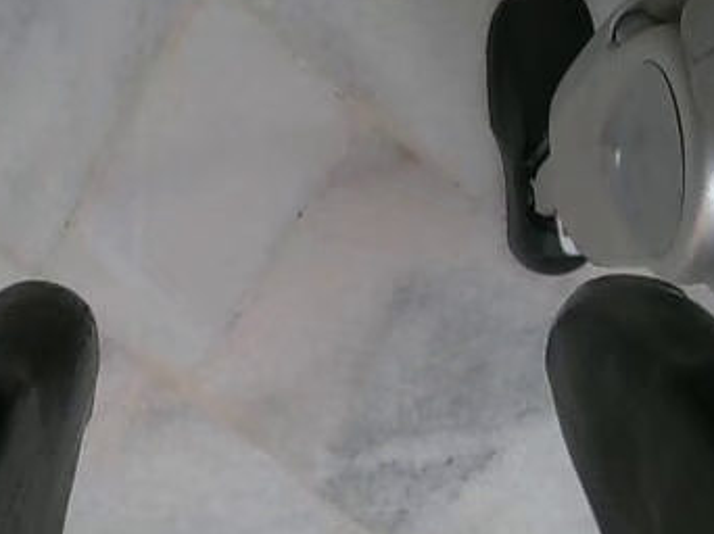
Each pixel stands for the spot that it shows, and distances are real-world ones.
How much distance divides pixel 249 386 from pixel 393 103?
23.0 cm

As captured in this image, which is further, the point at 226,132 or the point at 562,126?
the point at 226,132

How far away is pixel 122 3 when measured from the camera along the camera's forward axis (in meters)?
0.564

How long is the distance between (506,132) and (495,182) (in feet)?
0.117

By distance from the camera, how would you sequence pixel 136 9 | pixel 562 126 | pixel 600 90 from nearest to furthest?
pixel 600 90
pixel 562 126
pixel 136 9

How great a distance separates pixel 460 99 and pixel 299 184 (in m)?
0.123

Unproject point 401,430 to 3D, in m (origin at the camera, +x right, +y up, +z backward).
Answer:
(0.033, -0.120, -0.624)

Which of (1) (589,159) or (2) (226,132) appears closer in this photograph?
(1) (589,159)

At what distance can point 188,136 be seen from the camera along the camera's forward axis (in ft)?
1.913

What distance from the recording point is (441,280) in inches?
23.69

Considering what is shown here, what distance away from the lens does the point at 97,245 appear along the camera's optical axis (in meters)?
0.601

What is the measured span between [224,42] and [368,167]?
131mm

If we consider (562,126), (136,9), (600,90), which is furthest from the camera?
(136,9)

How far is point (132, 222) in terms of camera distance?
596 mm

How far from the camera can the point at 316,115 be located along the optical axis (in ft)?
1.902

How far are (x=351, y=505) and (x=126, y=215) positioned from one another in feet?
0.908

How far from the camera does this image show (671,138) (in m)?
0.257

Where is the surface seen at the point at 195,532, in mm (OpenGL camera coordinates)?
(-127, -209, -647)

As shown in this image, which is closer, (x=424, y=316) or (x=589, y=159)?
(x=589, y=159)

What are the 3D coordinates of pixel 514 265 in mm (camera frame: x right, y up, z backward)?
(109, 1, -599)

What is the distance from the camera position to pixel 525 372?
61.3cm

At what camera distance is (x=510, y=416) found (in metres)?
0.619

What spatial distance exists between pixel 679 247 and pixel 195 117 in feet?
1.301
